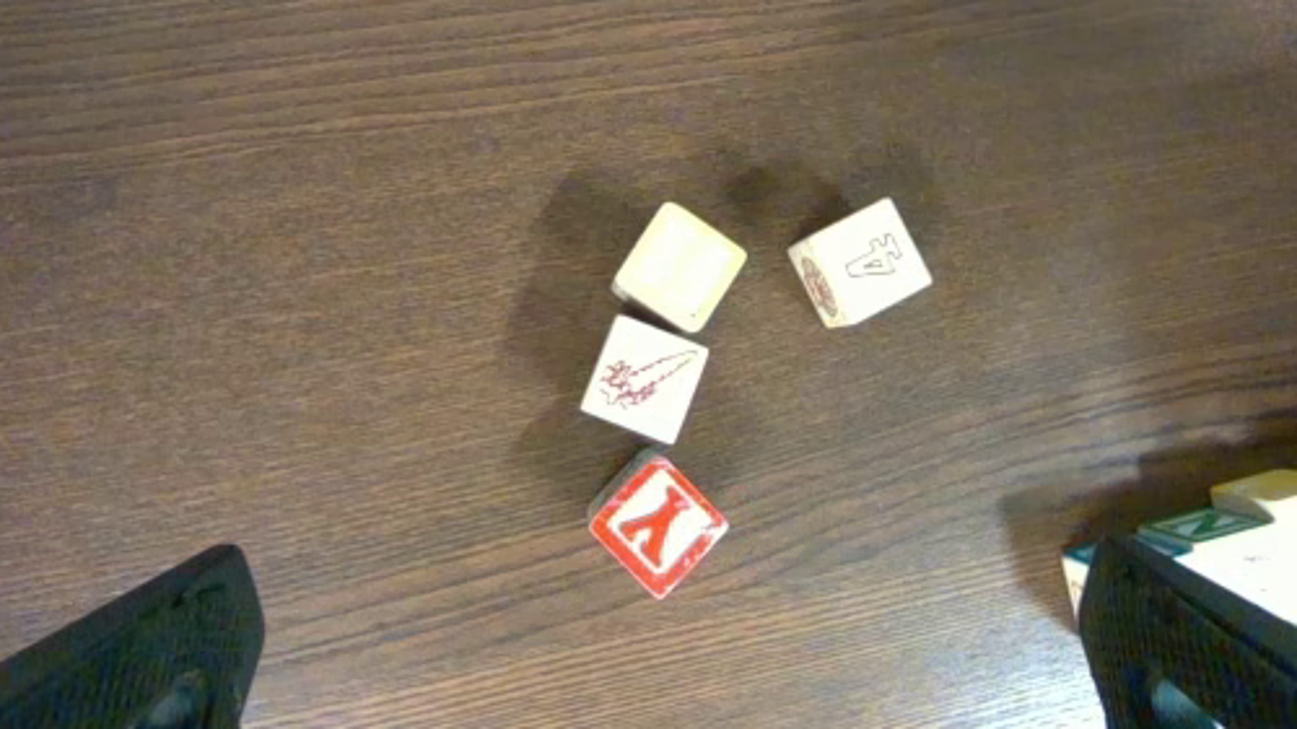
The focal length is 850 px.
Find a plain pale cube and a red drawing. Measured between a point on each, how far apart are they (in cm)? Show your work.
Plain pale cube: pixel (680, 265), depth ≈ 25.2 cm
Red drawing: pixel (642, 377), depth ≈ 24.8 cm
Difference in the image plane ≈ 3.5 cm
Depth difference = 25.2 − 24.8 = 0.4 cm
Distance = √(difference in the image plane² + depth difference²) = √(3.5² + 0.4²) = 3.5 cm
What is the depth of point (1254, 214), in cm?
31.0
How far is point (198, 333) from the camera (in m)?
0.265
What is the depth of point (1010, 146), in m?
0.302
